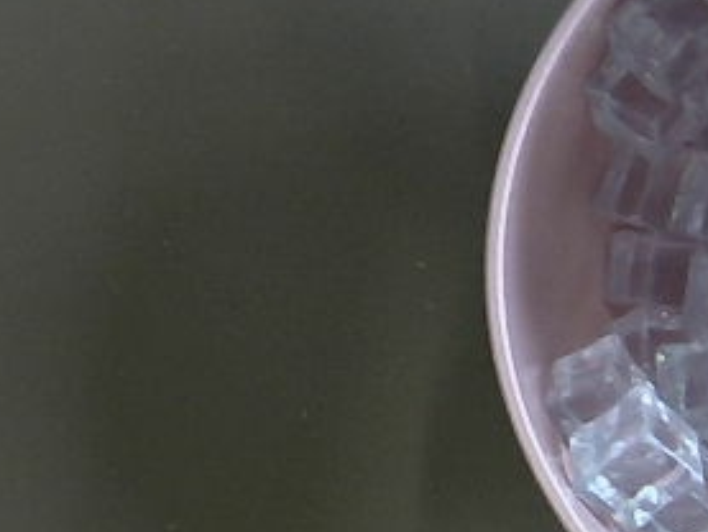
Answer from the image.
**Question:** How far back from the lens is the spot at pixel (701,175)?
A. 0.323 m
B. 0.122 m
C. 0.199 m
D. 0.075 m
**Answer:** A. 0.323 m

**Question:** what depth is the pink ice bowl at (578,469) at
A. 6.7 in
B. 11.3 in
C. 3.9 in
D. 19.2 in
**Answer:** B. 11.3 in

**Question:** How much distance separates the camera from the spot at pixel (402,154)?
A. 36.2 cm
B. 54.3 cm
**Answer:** A. 36.2 cm

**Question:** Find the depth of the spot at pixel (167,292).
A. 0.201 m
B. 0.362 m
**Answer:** B. 0.362 m

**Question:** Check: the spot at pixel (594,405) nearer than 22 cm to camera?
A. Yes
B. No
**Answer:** B. No

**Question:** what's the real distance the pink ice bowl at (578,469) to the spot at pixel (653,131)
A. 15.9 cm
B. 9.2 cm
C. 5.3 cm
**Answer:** B. 9.2 cm

